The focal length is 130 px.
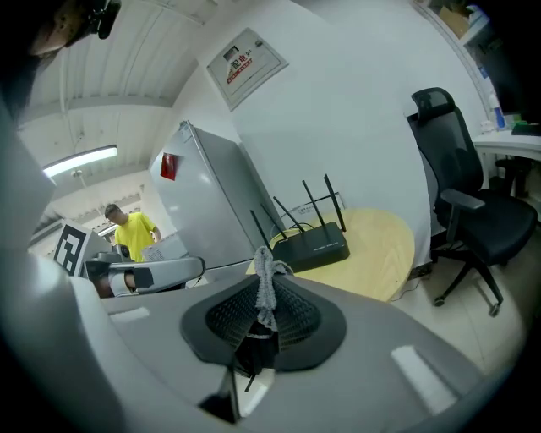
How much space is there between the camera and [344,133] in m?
0.507

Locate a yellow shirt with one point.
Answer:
[132, 228]

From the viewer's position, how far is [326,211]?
66.8 centimetres

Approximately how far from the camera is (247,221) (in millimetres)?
718

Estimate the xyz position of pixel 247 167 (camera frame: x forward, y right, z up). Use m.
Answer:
(1.008, -0.187, 0.371)

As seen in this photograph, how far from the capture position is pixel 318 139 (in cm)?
57.5

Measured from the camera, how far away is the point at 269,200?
104.5cm

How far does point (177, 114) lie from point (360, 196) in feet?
6.855

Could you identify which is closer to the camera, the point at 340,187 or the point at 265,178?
the point at 340,187

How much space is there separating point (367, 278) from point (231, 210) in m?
0.586

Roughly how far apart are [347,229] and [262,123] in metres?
0.708

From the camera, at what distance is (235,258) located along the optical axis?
0.671 meters

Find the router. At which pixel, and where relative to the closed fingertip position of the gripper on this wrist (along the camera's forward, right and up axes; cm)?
(314, 246), offset (24.5, 13.5, -4.4)

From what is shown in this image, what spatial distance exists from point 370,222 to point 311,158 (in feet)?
1.409

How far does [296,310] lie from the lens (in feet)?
0.230

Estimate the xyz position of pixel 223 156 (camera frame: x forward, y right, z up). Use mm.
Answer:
(739, -292, 353)

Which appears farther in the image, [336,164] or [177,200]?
[177,200]

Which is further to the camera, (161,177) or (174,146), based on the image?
(161,177)

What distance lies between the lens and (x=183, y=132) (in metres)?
0.524
